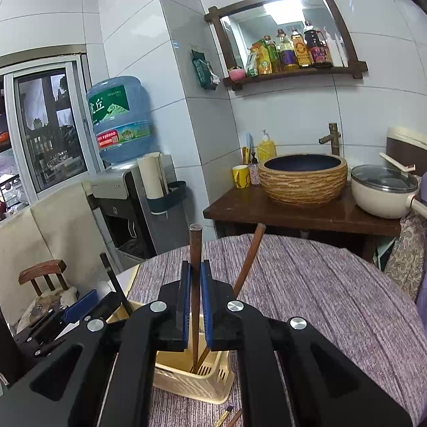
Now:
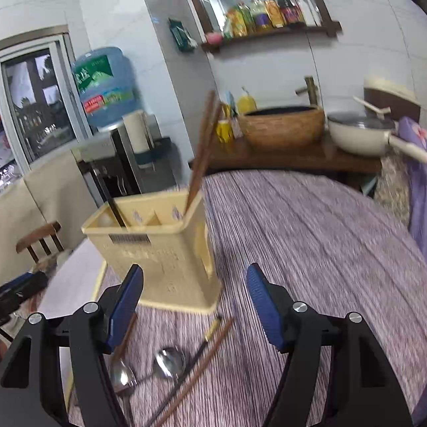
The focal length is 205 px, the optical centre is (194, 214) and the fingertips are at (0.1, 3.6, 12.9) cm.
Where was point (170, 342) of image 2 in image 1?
[181, 426]
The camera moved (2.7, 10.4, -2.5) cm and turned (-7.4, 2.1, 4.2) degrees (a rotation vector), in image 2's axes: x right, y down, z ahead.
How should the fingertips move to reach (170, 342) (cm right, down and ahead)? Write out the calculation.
Same point in image 1: (181, 426)
Lens distortion: too large to triangulate
Estimated depth ~ 22.6 cm
Right of the camera ~ -3.2 cm
Down from the camera ~ 16.6 cm
From the fingertips = (right, down, depth) - fingertips = (-3.2, 16.6, 22.6) - (0.1, 3.6, 12.9) = (-3.3, 13.0, 9.7) cm
Between the fingers? no
